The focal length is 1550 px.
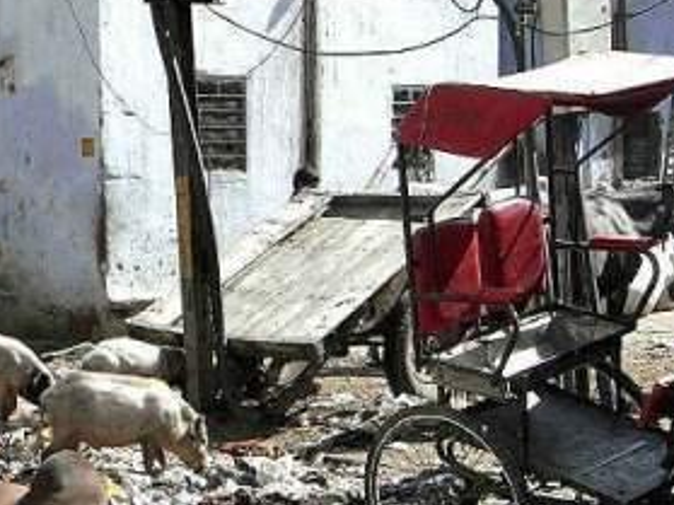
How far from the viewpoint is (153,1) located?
10642 millimetres

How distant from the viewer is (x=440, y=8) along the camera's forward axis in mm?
18399

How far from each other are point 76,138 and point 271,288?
184 inches

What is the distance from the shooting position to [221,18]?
15731 millimetres

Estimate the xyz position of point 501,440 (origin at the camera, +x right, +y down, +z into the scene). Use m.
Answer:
(0.74, 0.85, 6.98)

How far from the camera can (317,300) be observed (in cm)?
1091

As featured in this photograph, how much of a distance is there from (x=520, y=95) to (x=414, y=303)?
43.2 inches

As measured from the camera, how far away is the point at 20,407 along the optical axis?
1170cm

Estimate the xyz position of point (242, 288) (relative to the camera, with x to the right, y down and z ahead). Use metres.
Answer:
(-0.70, 0.27, 11.48)

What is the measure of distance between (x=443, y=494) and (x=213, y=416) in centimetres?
362

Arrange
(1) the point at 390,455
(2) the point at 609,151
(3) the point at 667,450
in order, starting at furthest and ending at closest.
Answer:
1. (2) the point at 609,151
2. (1) the point at 390,455
3. (3) the point at 667,450

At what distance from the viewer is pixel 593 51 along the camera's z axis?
826 centimetres

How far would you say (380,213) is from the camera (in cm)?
1212

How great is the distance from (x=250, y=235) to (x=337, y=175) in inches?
218

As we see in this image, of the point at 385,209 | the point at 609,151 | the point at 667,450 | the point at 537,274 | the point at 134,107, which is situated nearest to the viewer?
the point at 667,450

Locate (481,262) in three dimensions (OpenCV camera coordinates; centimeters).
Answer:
(79, 5, 843)

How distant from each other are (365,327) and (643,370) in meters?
3.03

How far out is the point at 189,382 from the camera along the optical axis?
10.8m

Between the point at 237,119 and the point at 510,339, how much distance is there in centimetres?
998

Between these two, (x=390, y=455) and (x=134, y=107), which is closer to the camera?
(x=390, y=455)

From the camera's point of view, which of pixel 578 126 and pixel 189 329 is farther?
pixel 189 329

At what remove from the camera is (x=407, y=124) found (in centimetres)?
765

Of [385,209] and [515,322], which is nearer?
[515,322]
